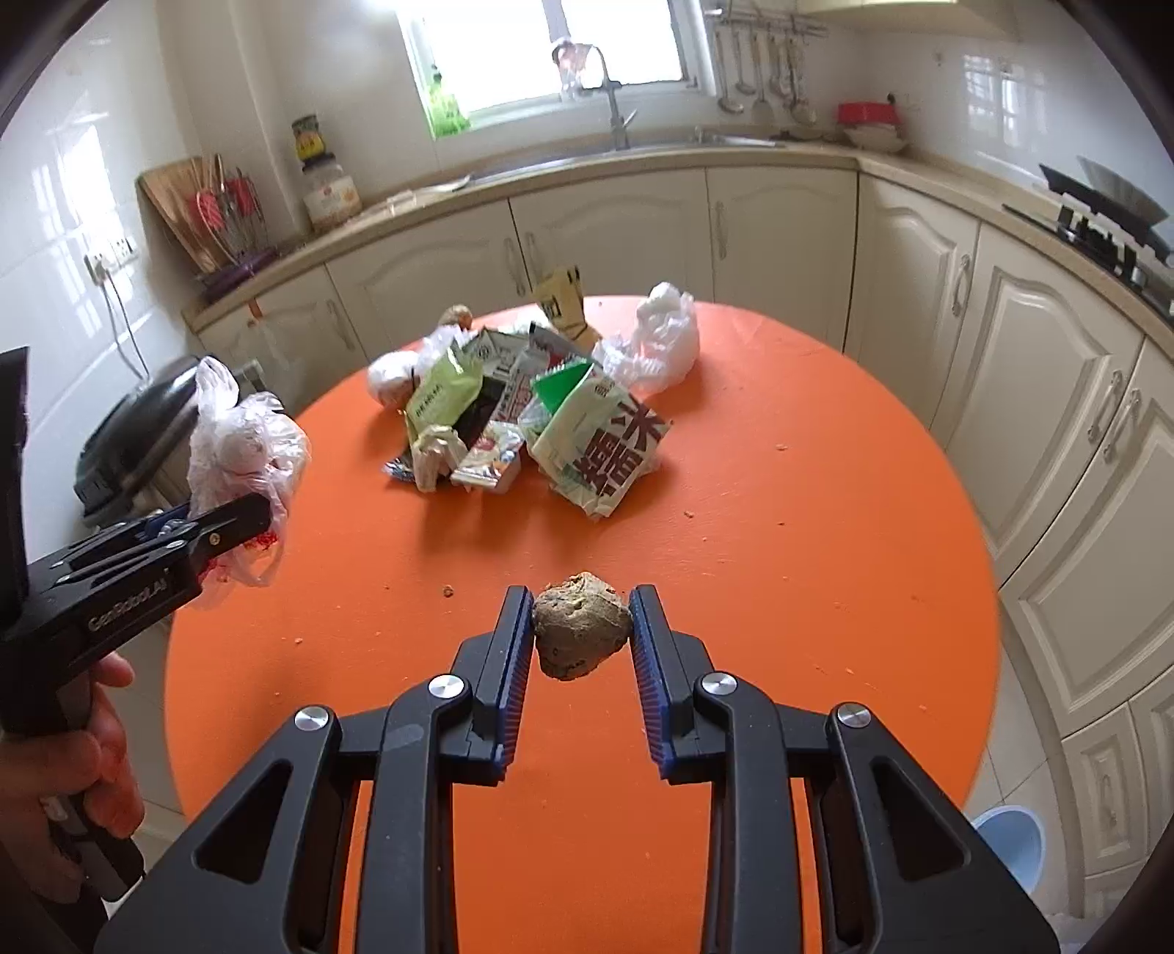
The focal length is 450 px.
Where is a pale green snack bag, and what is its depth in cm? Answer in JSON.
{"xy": [450, 385], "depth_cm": 29.6}
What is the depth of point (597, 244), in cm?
89.1
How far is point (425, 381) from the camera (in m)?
0.312
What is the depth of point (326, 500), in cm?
29.6
